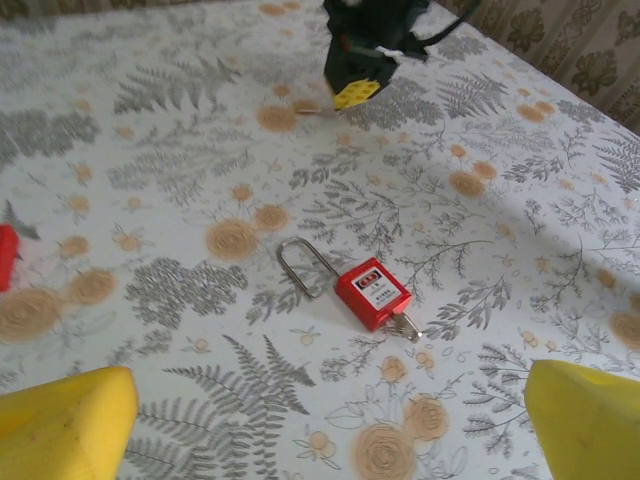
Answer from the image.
**Question:** How far does the hand have to reach forward to get level with the padlock at (x=372, y=294)? In cm, please.
**Answer:** 17.5 cm.

**Question:** Tell me the sideways distance I'd have to cover to line up with the padlock at (x=372, y=294). In cm, please.
**Answer:** Right 3.4 cm.

